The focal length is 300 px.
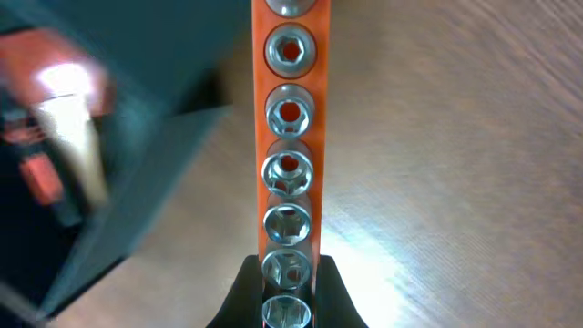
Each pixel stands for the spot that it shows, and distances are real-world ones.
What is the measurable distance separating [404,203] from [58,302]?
0.835 feet

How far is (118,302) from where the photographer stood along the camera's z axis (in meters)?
0.299

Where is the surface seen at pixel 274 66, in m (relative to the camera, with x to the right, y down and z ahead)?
(-0.003, -0.023, 0.069)

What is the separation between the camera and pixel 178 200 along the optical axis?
0.248m

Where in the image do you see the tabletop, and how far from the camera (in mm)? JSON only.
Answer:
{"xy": [437, 182], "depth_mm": 205}

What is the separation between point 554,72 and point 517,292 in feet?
0.516

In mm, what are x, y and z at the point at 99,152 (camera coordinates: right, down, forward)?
(-155, -8, 240)

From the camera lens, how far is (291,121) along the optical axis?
7.1 cm

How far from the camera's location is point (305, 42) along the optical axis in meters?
0.067

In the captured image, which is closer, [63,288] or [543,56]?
[543,56]

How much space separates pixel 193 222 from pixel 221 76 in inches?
4.91

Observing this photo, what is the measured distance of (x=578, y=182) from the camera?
18.9cm

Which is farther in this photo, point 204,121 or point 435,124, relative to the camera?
point 204,121

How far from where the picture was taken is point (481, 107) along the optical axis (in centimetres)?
18.7

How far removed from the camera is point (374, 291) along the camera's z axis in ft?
0.786

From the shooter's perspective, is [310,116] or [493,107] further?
[493,107]

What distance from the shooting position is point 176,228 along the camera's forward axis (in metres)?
0.258

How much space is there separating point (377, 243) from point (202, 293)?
0.167m
